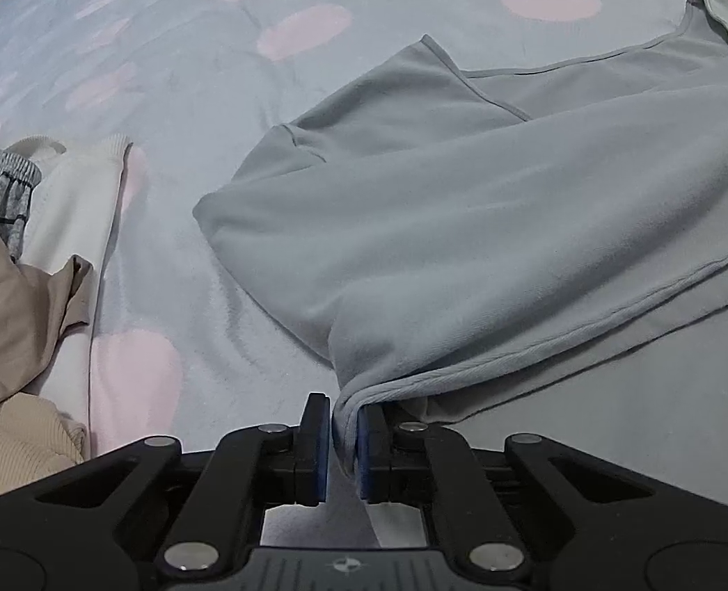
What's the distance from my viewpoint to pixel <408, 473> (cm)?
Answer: 9.7 centimetres
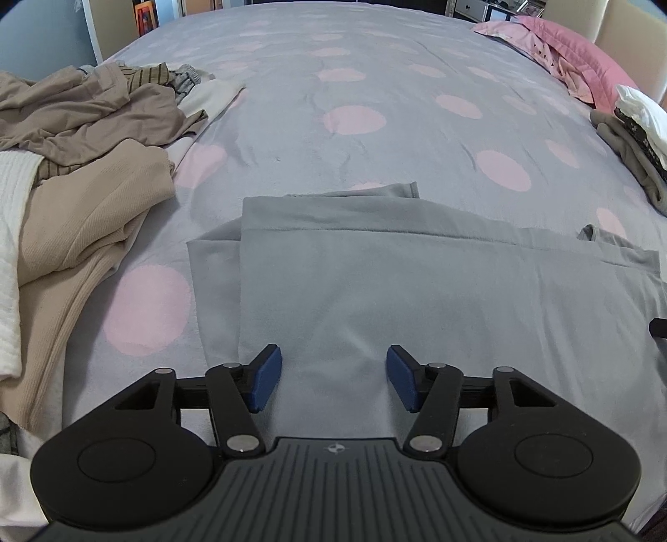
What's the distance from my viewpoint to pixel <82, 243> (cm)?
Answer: 15.7 centimetres
